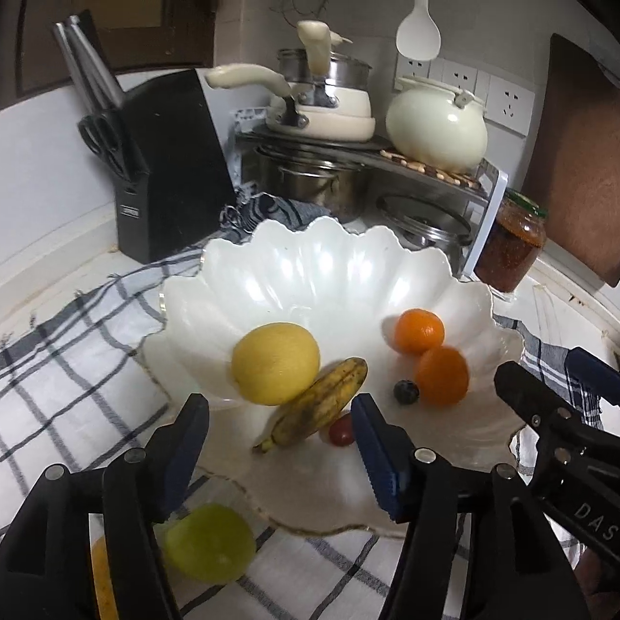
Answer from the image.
> Determine the physical width of the lemon seen at column 276, row 360.
0.06 m.
> Which would the camera see as farther away: the white scalloped bowl seen at column 336, row 283 or the green fruit seen at column 212, row 545?
The white scalloped bowl.
> depth from camera for the black knife block seen at column 172, row 203
0.31 m.
